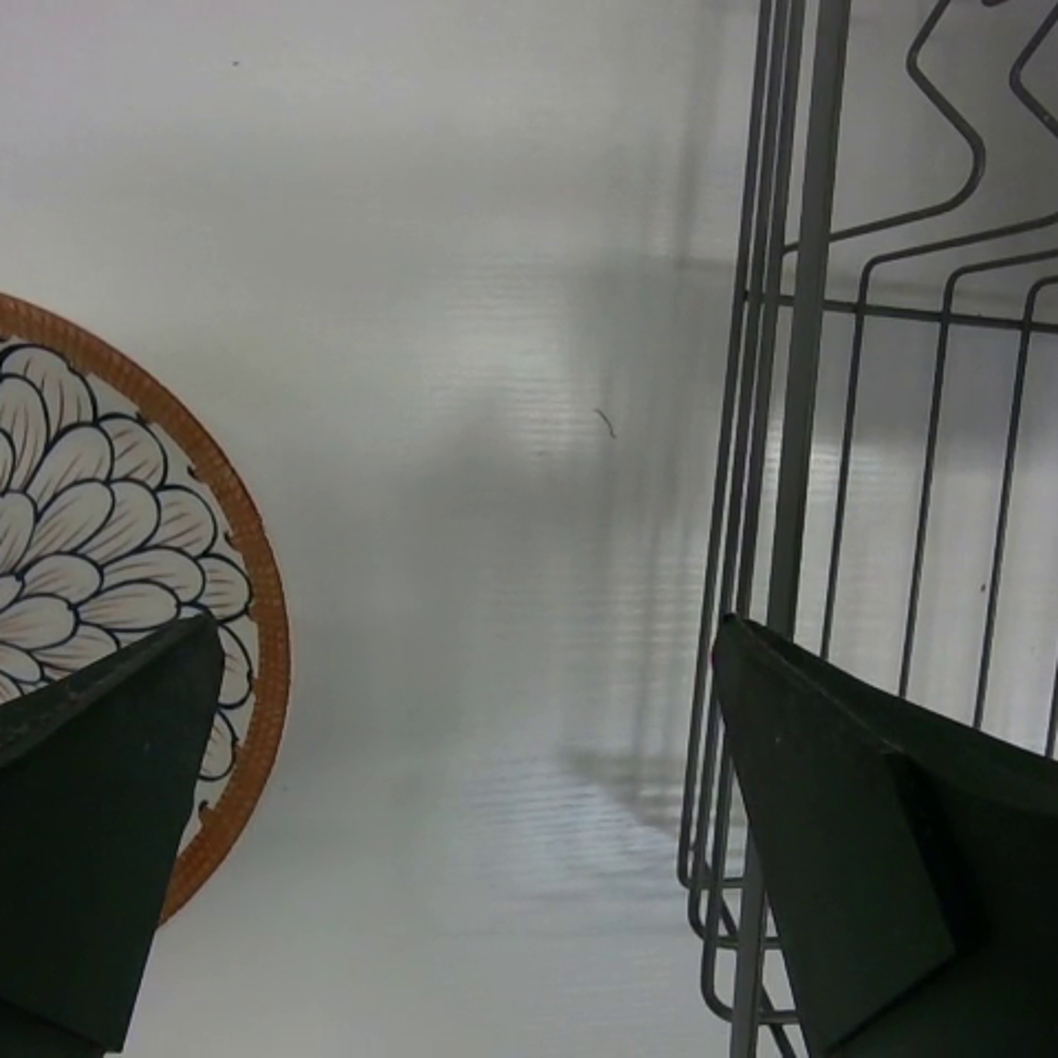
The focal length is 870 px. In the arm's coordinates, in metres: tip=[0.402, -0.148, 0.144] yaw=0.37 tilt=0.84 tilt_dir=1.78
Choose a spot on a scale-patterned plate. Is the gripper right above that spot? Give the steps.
Scale-patterned plate: pixel (12, 505)
Where the gripper would land: (410, 566)
Gap right in the picture ≈ -0.116 m
Gap up in the picture ≈ 0.021 m
Picture right, in the arm's axes = (cos(yaw), sin(yaw)) = (cos(0.37), sin(0.37)) = (0.932, 0.362)
Picture up, in the arm's axes = (-sin(yaw), cos(yaw)) = (-0.362, 0.932)
Move = gap right * picture right + gap up * picture up = -0.116 * (0.932, 0.362) + 0.021 * (-0.362, 0.932) = (-0.116, -0.022) m
Target = tip + move = (0.402, -0.148) + (-0.116, -0.022) = (0.286, -0.170) m
Distance to move = sqrt((-0.116)^2 + (-0.022)^2) = 0.118 m
Lined up (within 0.02 m)? 0.118 >= 0.02, so no
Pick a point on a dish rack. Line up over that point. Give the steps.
Dish rack: pixel (957, 505)
Where the gripper would land: (410, 566)
Gap right in the picture ≈ 0.194 m
Gap up in the picture ≈ 0.017 m
Picture right, in the arm's axes = (cos(yaw), sin(yaw)) = (cos(0.37), sin(0.37)) = (0.932, 0.362)
Picture up, in the arm's axes = (-sin(yaw), cos(yaw)) = (-0.362, 0.932)
Move = gap right * picture right + gap up * picture up = 0.194 * (0.932, 0.362) + 0.017 * (-0.362, 0.932) = (0.175, 0.086) m
Target = tip + move = (0.402, -0.148) + (0.175, 0.086) = (0.577, -0.062) m
Distance to move = sqrt(0.175^2 + 0.086^2) = 0.195 m
Lined up before moving (within 0.02 m)? 0.195 >= 0.02, so no
